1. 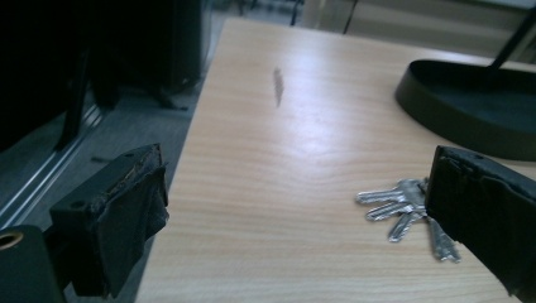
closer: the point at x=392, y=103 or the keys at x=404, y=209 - the keys at x=404, y=209
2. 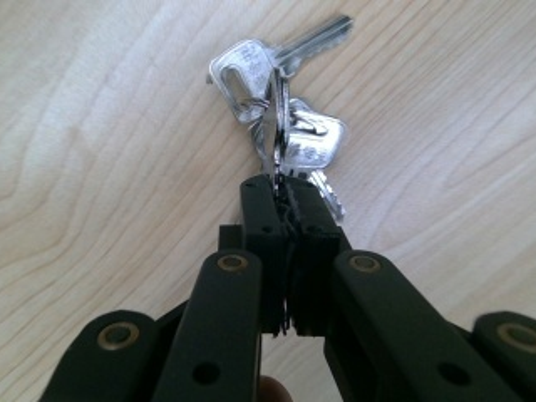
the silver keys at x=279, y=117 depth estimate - 10 centimeters
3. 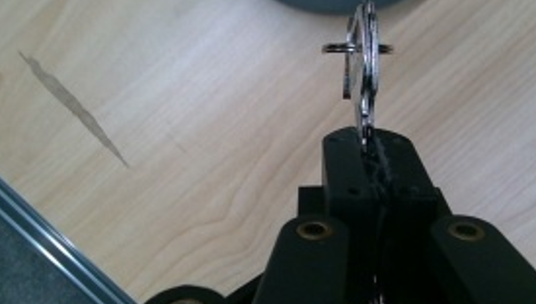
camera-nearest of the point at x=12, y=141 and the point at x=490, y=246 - the point at x=490, y=246
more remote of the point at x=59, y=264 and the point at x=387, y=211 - the point at x=59, y=264
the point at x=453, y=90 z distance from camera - 23 centimeters
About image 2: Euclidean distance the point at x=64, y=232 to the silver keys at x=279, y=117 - 9 centimeters
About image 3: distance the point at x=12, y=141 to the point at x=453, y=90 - 27 centimeters
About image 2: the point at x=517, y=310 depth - 16 centimeters
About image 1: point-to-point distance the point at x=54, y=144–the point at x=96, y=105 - 26 centimeters
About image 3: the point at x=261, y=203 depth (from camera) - 27 centimeters
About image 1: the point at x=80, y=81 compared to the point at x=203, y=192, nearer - the point at x=203, y=192
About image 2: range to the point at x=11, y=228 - 13 centimeters
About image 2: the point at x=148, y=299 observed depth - 14 centimeters
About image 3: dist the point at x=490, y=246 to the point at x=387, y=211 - 2 centimeters
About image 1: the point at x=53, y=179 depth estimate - 87 centimeters
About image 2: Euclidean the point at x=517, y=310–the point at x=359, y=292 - 13 centimeters
